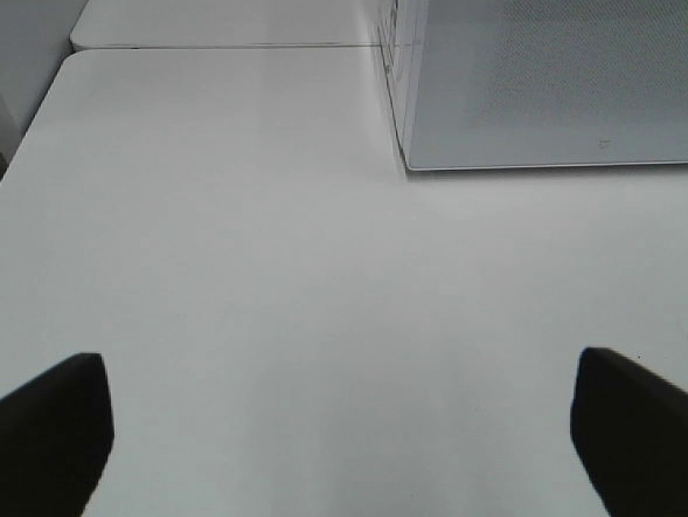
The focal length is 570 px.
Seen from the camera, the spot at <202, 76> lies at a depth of 63.1 cm.
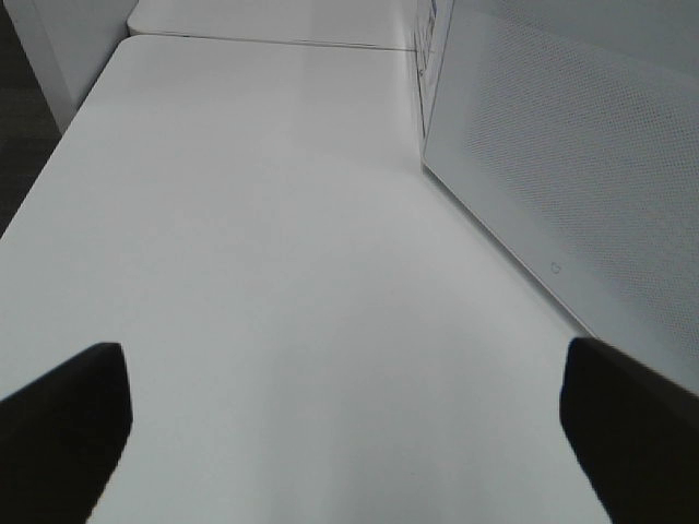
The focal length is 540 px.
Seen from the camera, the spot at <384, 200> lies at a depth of 50.0 cm.
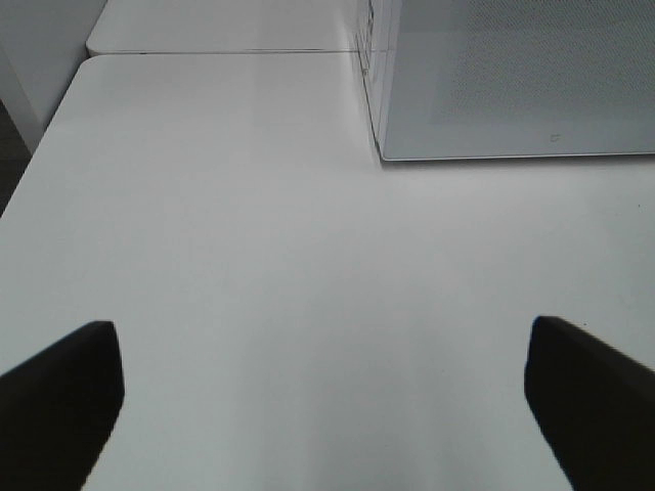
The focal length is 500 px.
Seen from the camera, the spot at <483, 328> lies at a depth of 39.7 cm.
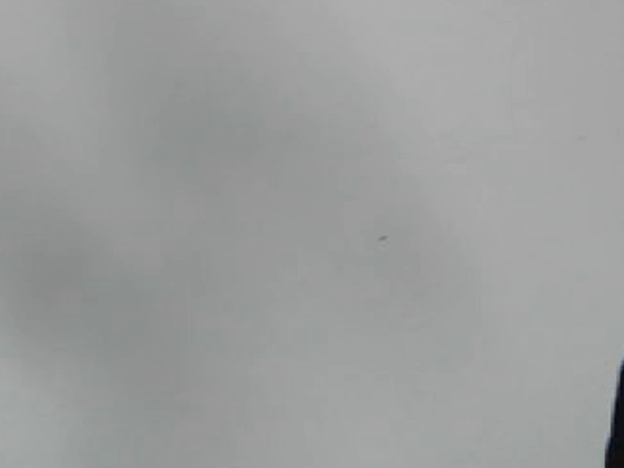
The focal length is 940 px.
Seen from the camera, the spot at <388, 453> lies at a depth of 34.6 cm.
